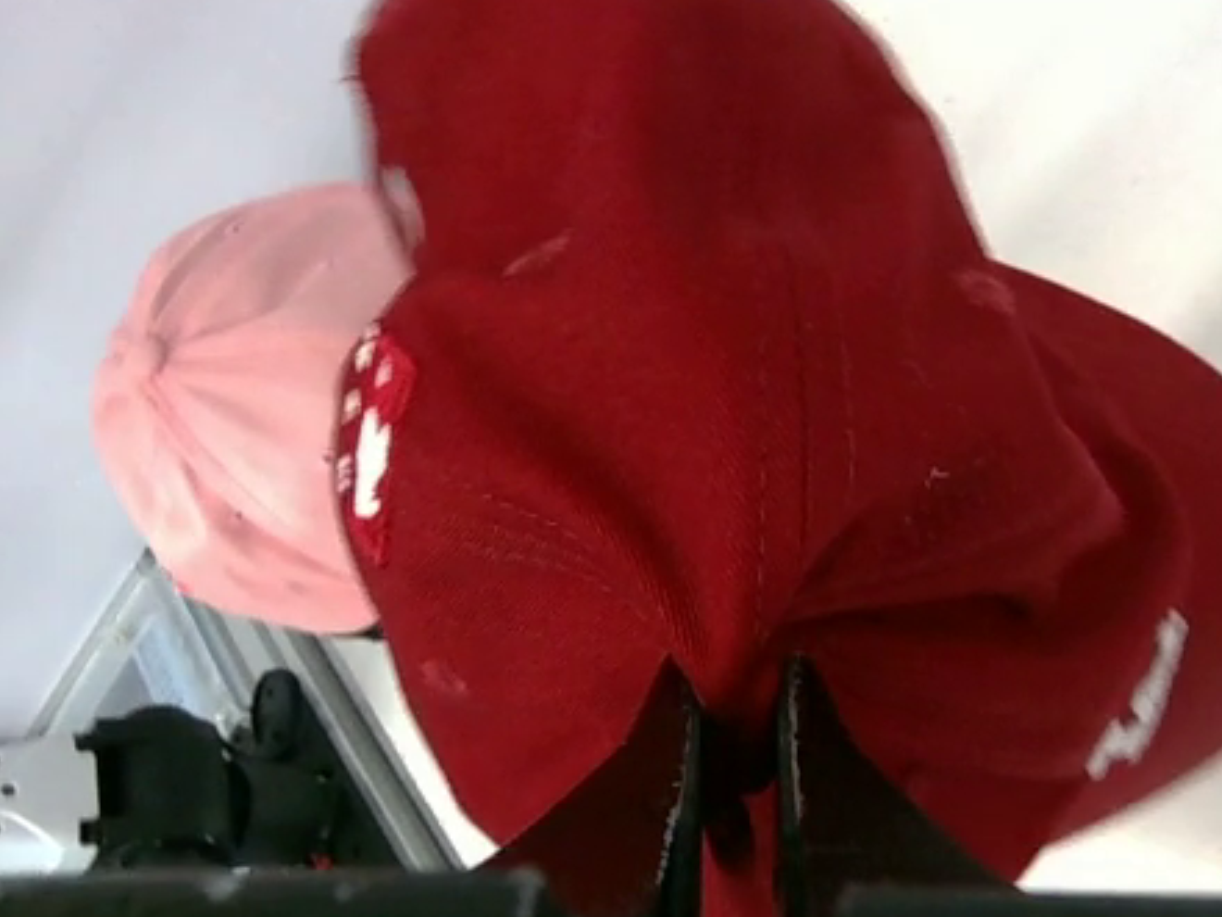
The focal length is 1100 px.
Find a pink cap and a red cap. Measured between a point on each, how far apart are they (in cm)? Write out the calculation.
Pink cap: at (223, 370), depth ≈ 38.6 cm
Red cap: at (709, 398), depth ≈ 13.9 cm
Difference across the image ≈ 18.5 cm
Depth difference = 38.6 − 13.9 = 24.7 cm
Total distance = √(difference across the image² + depth difference²) = √(18.5² + 24.7²) = 30.9 cm
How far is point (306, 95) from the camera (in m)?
0.709
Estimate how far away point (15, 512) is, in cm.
75.4
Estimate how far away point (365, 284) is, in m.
0.402
